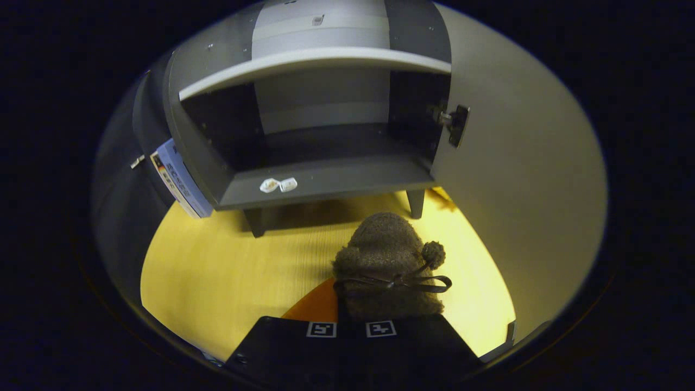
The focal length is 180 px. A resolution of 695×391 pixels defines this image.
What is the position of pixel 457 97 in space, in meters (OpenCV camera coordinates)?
(0.124, -0.141, 0.144)

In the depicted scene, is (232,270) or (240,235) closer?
(232,270)

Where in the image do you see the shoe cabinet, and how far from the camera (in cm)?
(320, 163), 29.2 cm

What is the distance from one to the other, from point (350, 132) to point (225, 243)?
0.415 meters

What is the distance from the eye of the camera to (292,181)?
0.256 m

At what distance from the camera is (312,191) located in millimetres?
236

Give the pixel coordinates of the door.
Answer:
(521, 163)

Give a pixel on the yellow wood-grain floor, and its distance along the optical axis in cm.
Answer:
[228, 271], 25.8 cm

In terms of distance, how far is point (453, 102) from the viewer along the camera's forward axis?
156mm

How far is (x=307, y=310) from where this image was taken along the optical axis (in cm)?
8.7

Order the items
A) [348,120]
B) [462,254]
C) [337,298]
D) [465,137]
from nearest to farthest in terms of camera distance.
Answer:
[337,298], [465,137], [462,254], [348,120]

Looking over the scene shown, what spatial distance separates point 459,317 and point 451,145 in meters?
0.297

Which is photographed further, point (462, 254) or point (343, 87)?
point (343, 87)

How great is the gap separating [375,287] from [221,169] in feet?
0.946

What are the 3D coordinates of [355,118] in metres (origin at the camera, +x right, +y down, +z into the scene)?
(0.014, -0.276, 0.459)

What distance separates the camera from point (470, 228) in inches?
12.60

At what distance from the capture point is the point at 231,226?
344 millimetres

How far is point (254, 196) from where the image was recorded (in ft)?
0.759

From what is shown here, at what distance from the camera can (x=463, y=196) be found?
0.599ft

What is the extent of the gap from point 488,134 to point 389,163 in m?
0.181
